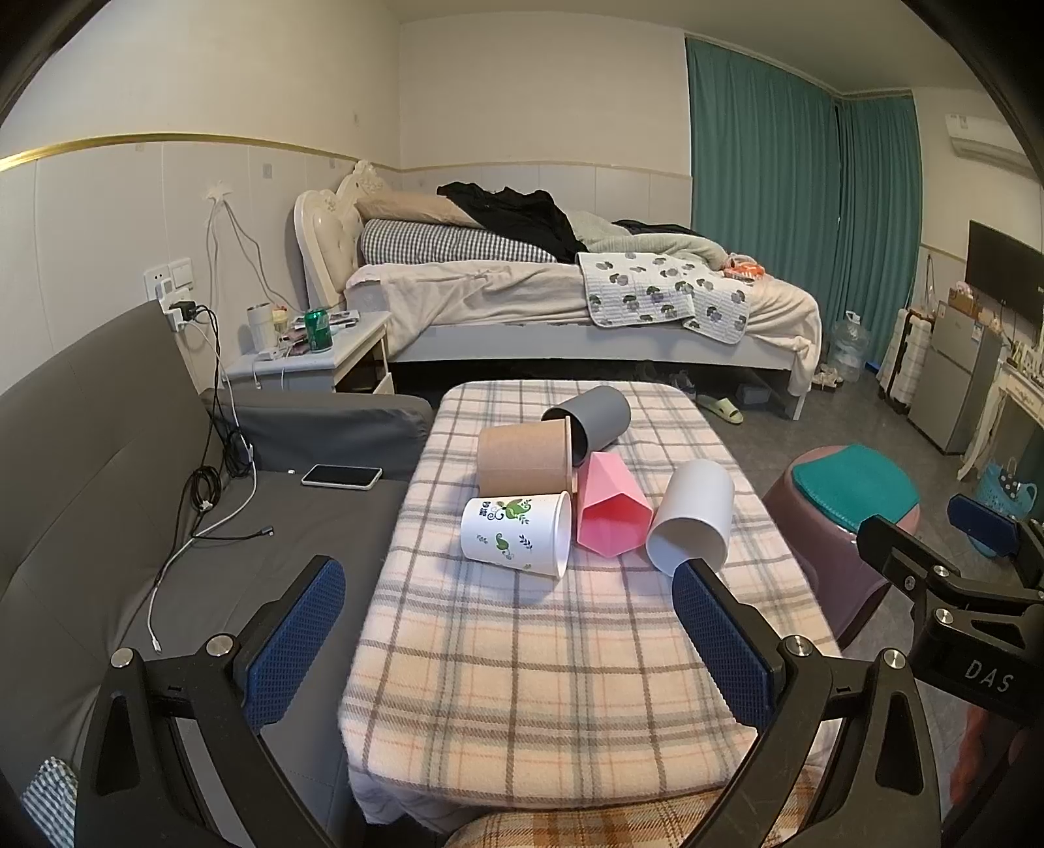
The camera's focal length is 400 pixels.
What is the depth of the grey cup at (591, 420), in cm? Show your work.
Real span ≈ 6.7 cm
Opposite edges: (575, 396), (608, 444)
Apparent span = √((608 − 575)² + (444 − 396)²) = 58 px
Distance from the camera = focal length × real span ÷ apparent span = 400 × 6.7 ÷ 58 = 46.2 cm
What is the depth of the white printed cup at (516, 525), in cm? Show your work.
Real span ≈ 5.8 cm
Opposite edges: (516, 496), (516, 569)
Apparent span = 569 − 496 = 73 px
Distance from the camera = focal length × real span ÷ apparent span = 400 × 5.8 ÷ 73 = 31.8 cm
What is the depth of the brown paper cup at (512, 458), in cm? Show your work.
Real span ≈ 8.6 cm
Opposite edges: (477, 460), (570, 455)
Apparent span = √((570 − 477)² + (460 − 455)²) = 93 px
Distance from the camera = focal length × real span ÷ apparent span = 400 × 8.6 ÷ 93 = 37.0 cm
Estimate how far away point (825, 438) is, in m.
1.43
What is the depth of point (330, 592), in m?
0.10
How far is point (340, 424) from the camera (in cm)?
75.5
